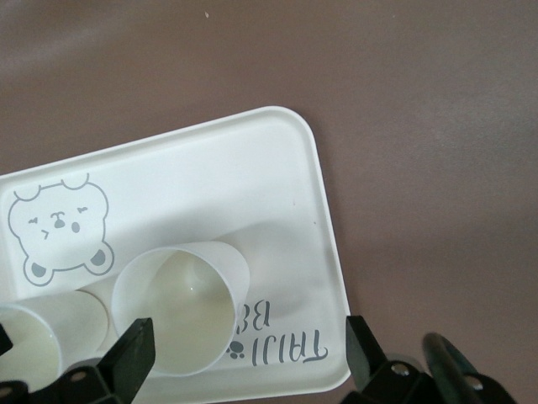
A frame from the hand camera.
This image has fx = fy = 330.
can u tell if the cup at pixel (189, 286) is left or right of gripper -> Left
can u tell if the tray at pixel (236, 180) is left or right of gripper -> Left
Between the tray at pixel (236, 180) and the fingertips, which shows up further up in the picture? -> The tray at pixel (236, 180)
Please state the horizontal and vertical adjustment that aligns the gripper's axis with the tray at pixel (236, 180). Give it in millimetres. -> Left 16 mm; up 66 mm
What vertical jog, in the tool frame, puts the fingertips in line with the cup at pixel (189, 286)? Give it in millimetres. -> Down 21 mm
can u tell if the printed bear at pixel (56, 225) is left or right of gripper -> Left
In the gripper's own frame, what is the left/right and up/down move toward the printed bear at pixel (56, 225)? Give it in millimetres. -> Left 182 mm; up 25 mm
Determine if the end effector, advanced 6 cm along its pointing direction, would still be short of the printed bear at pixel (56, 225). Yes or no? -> Yes
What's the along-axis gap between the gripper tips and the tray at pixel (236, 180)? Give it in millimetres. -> 107 mm
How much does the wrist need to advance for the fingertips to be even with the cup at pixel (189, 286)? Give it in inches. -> 4.1 in
